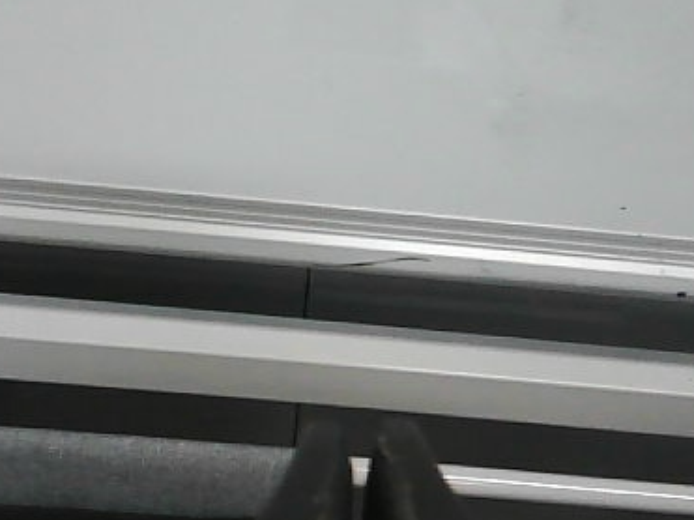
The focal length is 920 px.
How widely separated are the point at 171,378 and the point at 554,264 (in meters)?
0.12

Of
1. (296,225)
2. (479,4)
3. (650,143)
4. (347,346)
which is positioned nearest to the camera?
(479,4)

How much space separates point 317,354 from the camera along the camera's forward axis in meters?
0.29

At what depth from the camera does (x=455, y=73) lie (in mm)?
223

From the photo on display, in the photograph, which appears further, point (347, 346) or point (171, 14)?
point (347, 346)

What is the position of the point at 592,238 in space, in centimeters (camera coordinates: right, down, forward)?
(6.8, -0.6, 25.4)

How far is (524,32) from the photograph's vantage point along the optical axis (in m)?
0.22

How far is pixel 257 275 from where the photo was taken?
26.9 cm

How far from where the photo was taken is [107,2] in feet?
0.71

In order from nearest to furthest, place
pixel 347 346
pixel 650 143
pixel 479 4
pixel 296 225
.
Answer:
1. pixel 479 4
2. pixel 650 143
3. pixel 296 225
4. pixel 347 346

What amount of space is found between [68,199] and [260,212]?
0.05 m

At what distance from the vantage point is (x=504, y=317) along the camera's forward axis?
0.28 meters

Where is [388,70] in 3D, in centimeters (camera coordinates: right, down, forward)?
(1.0, -4.6, 22.3)

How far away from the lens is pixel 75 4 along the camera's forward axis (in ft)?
0.71

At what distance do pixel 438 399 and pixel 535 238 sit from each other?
67 millimetres

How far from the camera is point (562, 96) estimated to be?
226 mm

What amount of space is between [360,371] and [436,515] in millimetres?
197

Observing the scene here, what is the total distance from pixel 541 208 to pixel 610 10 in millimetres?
58

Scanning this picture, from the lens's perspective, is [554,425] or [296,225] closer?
[296,225]

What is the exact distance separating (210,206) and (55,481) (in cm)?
13.6

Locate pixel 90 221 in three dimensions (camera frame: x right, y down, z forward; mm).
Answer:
(-70, -11, 254)

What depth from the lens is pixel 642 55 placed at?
0.717 feet

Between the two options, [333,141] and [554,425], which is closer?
[333,141]
